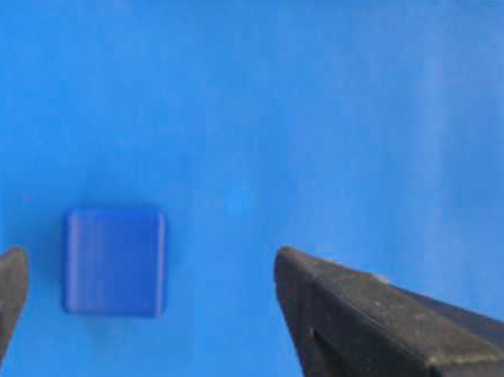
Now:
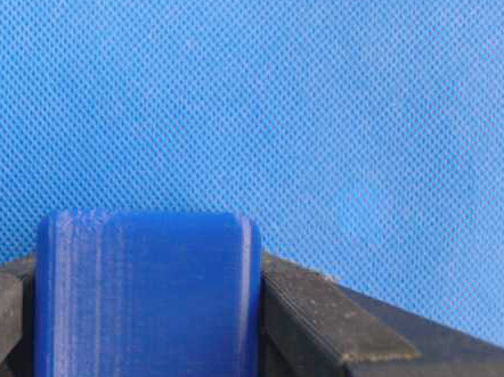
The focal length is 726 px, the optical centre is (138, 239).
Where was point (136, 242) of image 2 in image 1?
[106, 241]
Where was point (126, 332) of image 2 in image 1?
[102, 284]
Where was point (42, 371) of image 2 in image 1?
moved
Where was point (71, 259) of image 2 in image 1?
[76, 250]
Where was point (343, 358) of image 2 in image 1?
on the gripper
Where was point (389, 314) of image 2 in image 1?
on the gripper
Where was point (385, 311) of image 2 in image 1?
on the gripper
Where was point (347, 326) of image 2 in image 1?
on the gripper
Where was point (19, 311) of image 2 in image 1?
on the gripper
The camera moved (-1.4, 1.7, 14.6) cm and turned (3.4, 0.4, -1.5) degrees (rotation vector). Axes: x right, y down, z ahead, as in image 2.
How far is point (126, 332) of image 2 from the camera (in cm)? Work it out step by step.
Same point in image 1: (102, 284)
Lens distortion: small
With the camera's turn undone = (102, 284) rotated by (-3.4, -0.4, 1.5) degrees = (95, 326)
Parallax in x = 95 - 126 = -31 px
Pixels from centre = 95 - 138 = -43 px
Depth = (focal length · move right - pixels from centre · move ahead) / parallax = (726 · (-1.4) - (-43) · 14.6) / (-31) = (-1016.4 - (-627.8)) / (-31) = -388.6 / (-31) = 12.5 cm
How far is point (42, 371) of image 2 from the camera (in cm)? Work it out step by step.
Same point in image 1: it moved, so can't triangulate
Depth by eye ≈ 13.3 cm
